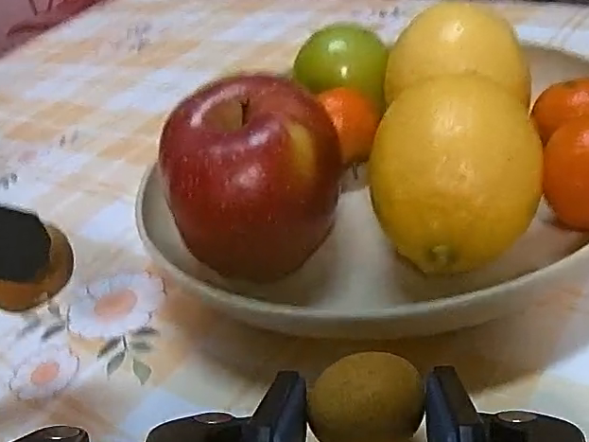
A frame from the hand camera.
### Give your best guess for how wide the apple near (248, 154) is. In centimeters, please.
5.6 centimeters

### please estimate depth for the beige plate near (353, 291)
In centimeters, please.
22.4 centimeters

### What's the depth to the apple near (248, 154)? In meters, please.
0.205 meters

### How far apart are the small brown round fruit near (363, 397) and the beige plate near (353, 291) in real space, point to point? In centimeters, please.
9.7 centimeters

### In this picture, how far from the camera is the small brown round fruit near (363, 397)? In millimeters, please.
127 millimeters

